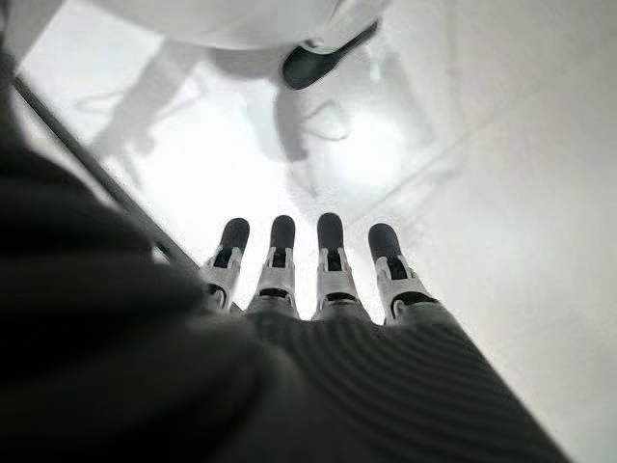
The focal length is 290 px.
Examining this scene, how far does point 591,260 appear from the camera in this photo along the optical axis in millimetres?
460

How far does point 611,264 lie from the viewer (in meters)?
0.449

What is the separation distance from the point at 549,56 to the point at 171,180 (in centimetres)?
63.3

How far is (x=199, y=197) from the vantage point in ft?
1.854

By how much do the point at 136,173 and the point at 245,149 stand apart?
0.722 feet

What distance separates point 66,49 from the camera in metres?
0.527

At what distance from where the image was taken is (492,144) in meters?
0.478

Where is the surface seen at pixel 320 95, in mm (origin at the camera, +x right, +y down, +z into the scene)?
(63, -246, 504)

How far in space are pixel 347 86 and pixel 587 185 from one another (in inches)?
15.90

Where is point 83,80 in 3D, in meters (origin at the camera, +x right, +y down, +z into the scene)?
(-0.382, -0.293, 0.538)

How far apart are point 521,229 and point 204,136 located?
591 millimetres

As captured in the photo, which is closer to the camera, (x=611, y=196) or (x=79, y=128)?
(x=611, y=196)

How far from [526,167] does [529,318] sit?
0.273m

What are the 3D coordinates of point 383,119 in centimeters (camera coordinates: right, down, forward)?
(17.3, -20.5, 50.6)

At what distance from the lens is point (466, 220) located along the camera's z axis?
1.725 ft

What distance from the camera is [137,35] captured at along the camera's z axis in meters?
0.516

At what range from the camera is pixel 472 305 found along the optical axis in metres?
0.550

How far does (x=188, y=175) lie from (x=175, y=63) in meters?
0.201

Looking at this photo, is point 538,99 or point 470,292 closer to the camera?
point 538,99

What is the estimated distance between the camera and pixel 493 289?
53.5cm
